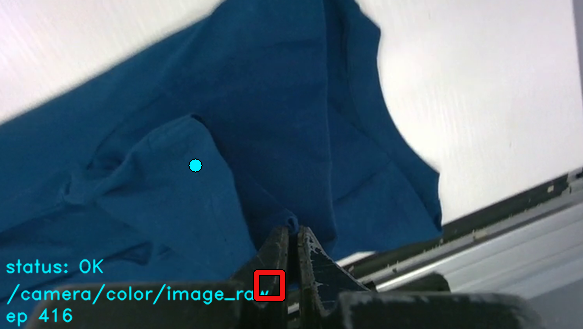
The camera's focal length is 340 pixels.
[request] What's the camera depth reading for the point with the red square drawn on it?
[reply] 8.0 cm
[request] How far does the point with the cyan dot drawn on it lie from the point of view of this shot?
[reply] 26.6 cm
